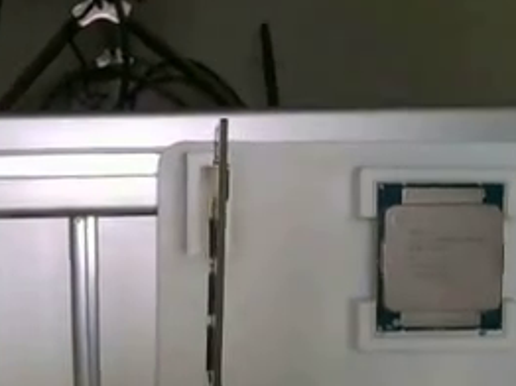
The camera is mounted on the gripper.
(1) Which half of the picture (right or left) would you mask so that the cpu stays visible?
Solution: left
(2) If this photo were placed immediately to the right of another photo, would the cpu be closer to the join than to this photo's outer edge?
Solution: no
